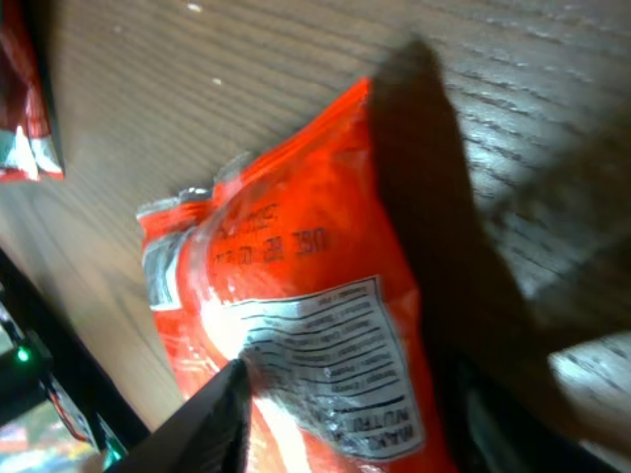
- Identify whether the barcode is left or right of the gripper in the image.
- Left.
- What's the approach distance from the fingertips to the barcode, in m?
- 0.037 m.
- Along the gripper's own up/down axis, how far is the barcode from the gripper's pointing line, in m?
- 0.015 m up.
